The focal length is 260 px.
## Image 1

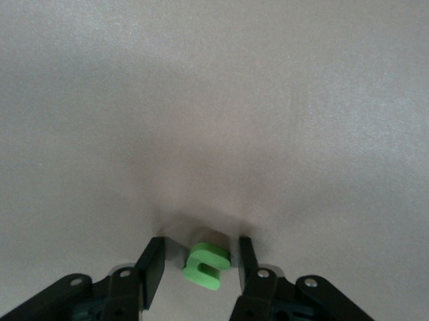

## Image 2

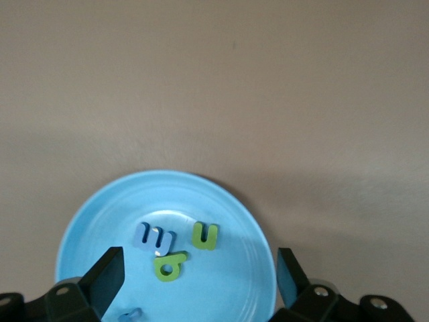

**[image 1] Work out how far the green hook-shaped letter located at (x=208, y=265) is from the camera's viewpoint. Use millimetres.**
around 155 mm

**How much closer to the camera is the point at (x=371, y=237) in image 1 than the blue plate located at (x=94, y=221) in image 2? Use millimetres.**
97 mm

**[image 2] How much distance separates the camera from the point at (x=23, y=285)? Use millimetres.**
around 265 mm

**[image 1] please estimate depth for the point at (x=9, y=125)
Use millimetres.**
around 142 mm

